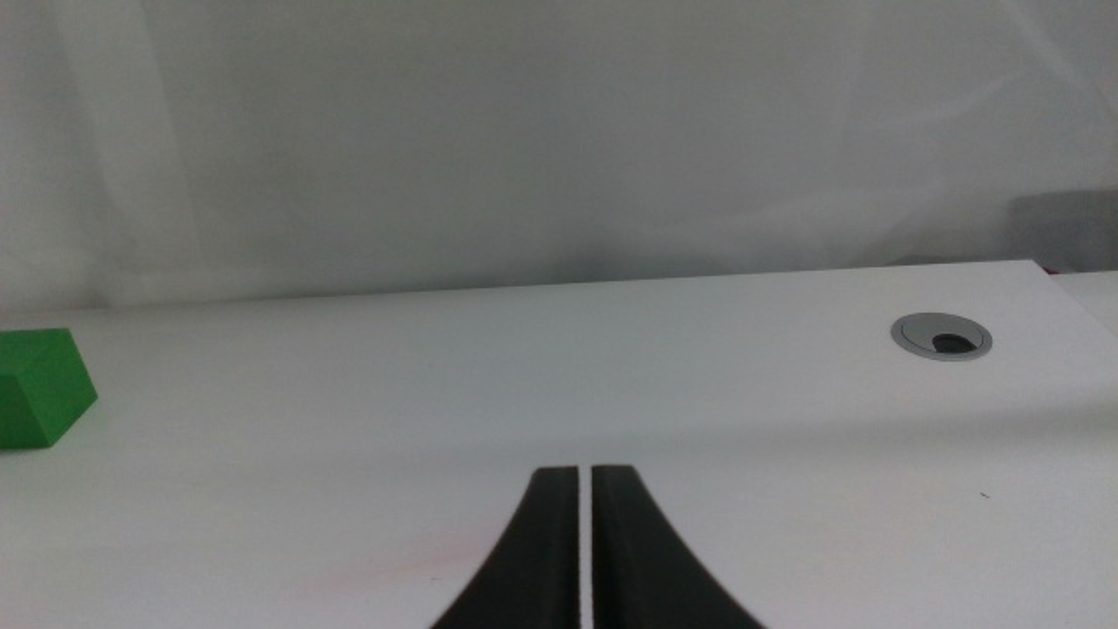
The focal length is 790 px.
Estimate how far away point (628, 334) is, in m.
0.51
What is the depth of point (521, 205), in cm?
57.4
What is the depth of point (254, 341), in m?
0.54
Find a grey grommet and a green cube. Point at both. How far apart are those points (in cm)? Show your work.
Grey grommet: pixel (938, 336), depth: about 48.4 cm
Green cube: pixel (37, 388), depth: about 43.9 cm
Gap in the image plane: about 52.1 cm
Depth gap = 48.4 - 43.9 = 4.5 cm
Straight-line distance = sqrt(gap in the image plane^2 + depth gap^2) = sqrt(52.1^2 + 4.5^2) = 52.3 cm
